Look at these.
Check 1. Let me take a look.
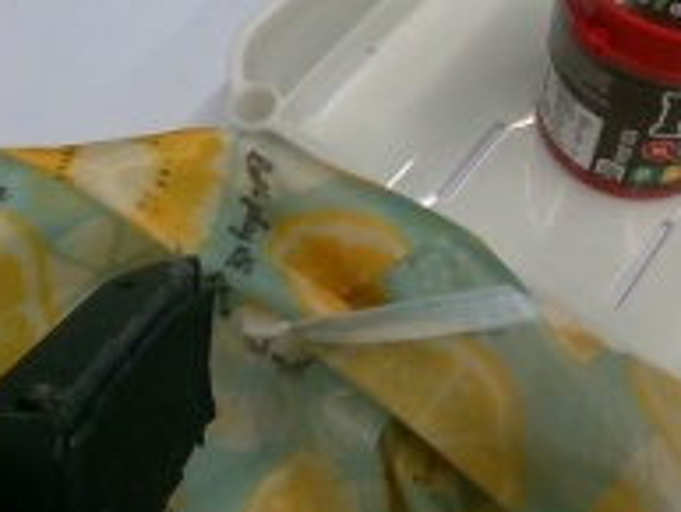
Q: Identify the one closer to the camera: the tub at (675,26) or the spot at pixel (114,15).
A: The tub at (675,26).
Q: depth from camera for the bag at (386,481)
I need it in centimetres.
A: 18.2 centimeters.
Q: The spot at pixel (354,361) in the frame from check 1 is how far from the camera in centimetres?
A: 15.9 centimeters.
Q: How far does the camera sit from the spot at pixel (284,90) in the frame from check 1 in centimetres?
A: 26.5 centimeters.
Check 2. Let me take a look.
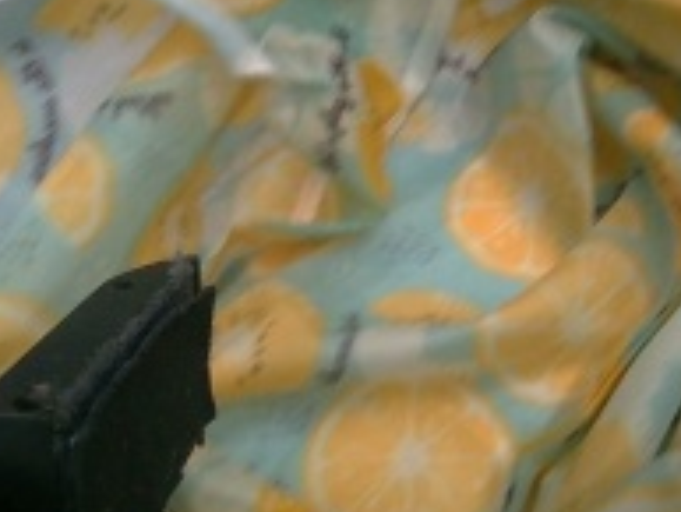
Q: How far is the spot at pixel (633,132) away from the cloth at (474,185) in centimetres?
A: 5.7 centimeters.
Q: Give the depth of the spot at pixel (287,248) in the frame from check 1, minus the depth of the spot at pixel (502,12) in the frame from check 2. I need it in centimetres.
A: -6.7 centimeters.
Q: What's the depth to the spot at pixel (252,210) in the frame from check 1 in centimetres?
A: 16.1 centimeters.
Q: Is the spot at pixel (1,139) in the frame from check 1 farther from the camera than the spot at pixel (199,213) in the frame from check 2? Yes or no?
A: Yes.
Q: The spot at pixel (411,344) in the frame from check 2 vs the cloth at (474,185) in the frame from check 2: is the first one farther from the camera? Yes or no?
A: No.
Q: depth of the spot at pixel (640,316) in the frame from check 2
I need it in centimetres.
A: 18.4 centimeters.
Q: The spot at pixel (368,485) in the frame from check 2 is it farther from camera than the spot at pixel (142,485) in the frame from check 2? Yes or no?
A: Yes.
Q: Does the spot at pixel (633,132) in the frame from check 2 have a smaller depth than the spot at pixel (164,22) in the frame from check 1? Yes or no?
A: Yes.
